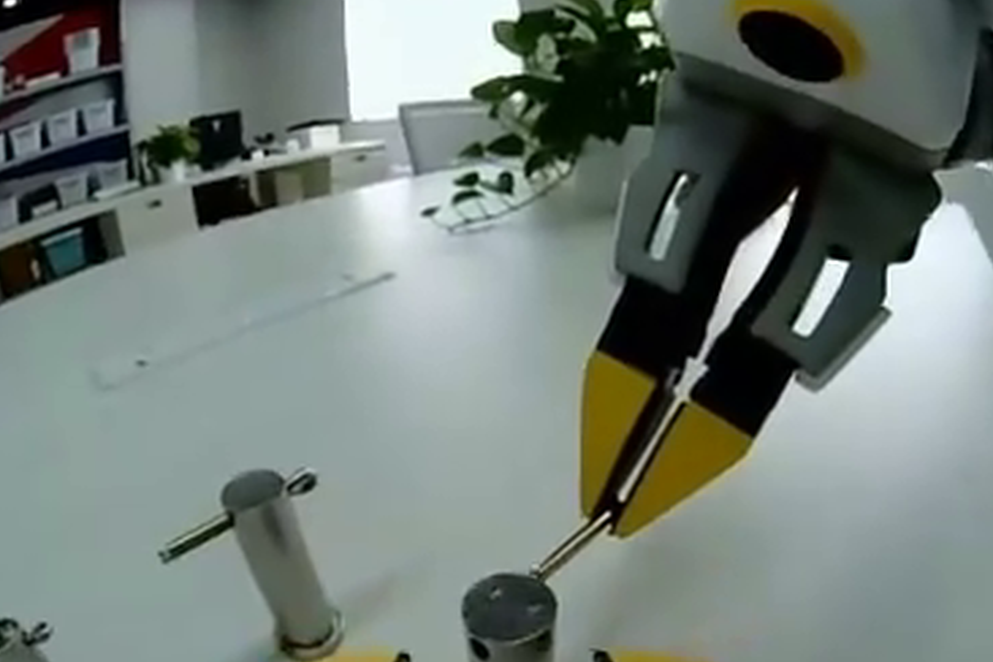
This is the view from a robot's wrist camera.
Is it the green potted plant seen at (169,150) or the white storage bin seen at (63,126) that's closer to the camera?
the green potted plant
